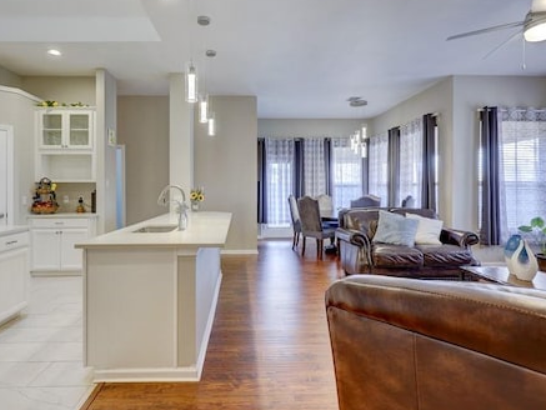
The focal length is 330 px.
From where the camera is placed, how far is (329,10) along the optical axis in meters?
3.09

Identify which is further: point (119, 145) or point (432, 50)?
point (119, 145)

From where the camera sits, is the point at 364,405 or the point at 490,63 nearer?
the point at 364,405

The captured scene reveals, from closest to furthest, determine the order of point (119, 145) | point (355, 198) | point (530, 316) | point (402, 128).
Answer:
point (530, 316)
point (119, 145)
point (402, 128)
point (355, 198)

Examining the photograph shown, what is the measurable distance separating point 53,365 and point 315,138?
7280mm

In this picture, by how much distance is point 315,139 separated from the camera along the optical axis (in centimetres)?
836

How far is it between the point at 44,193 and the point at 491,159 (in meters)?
6.60

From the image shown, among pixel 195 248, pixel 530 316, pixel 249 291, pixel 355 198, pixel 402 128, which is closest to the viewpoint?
pixel 530 316

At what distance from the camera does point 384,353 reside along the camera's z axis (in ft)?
3.36

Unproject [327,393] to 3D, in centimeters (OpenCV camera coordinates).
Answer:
(32, 113, 209)

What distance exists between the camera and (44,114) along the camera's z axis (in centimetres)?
447

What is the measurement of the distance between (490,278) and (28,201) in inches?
219

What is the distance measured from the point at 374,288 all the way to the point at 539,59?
521cm

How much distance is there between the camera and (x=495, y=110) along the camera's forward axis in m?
5.06

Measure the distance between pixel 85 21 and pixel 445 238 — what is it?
519 cm

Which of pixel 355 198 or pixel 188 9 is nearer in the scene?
pixel 188 9

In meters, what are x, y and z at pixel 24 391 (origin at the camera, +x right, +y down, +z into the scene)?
(-1.54, 1.15, 1.96)

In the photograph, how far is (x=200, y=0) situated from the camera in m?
2.81

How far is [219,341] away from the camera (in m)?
2.68

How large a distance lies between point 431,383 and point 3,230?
3.29 m

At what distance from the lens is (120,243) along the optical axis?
2.03 m

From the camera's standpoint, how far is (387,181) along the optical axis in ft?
24.8

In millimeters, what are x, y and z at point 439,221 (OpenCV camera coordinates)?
(2124, 204, 4454)
